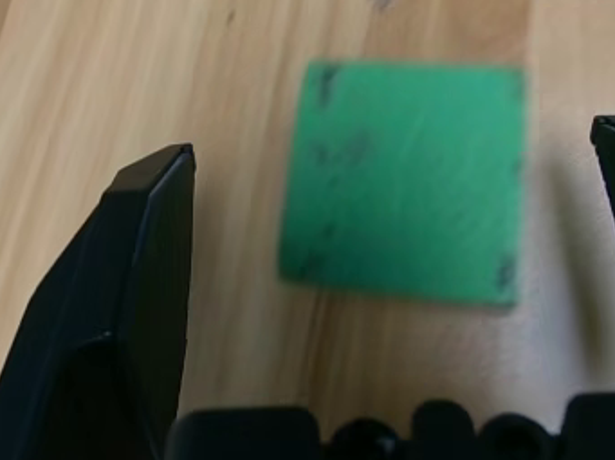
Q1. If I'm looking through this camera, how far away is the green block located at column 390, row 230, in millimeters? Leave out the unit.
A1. 151

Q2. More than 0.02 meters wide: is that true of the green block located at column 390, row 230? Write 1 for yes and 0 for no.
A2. 1

